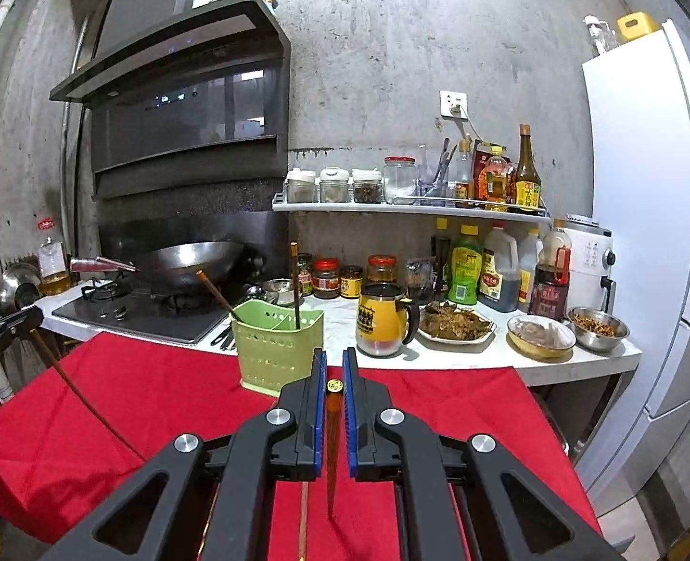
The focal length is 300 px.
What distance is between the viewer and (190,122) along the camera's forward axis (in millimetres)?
779

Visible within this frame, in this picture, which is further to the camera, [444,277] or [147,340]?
[444,277]

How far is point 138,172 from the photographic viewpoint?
0.865 metres

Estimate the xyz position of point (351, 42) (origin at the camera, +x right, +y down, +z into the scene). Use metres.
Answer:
(0.032, -0.753, 0.717)

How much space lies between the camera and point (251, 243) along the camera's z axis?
3.087 ft

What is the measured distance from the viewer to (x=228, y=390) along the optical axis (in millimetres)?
452

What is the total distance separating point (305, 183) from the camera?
0.778m

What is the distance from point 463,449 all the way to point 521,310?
0.887 metres

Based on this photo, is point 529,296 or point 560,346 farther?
point 529,296

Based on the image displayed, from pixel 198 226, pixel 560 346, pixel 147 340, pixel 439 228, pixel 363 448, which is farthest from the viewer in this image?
pixel 198 226

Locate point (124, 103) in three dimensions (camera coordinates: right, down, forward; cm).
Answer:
(-83.1, -68.7, 74.8)

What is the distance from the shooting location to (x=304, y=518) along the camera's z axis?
23.8 cm

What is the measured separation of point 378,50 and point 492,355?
91.3cm

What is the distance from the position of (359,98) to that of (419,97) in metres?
0.183

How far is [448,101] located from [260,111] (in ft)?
1.865

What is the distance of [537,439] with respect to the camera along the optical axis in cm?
32.2

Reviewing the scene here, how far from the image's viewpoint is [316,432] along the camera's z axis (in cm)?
7.3

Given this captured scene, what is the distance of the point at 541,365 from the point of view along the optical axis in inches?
20.22

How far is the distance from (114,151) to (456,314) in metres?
1.319

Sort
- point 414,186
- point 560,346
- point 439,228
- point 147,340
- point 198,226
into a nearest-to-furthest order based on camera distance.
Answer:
point 560,346 < point 147,340 < point 414,186 < point 439,228 < point 198,226

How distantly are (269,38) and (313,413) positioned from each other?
0.938m

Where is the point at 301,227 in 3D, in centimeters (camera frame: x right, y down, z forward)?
(-13.6, -16.6, 91.5)

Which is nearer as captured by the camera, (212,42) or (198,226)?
(212,42)
